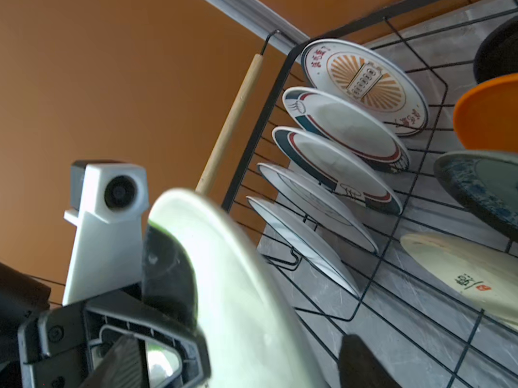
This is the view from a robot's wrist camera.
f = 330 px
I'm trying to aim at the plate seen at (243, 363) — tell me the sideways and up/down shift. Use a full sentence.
For a straight-on approach to the plate seen at (243, 363), shift the end effector 0.001 m right and 0.022 m down.
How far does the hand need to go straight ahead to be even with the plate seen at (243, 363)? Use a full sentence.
Counting only the direction the gripper points, the plate seen at (243, 363) is ahead of the jaw tips by 0.012 m.
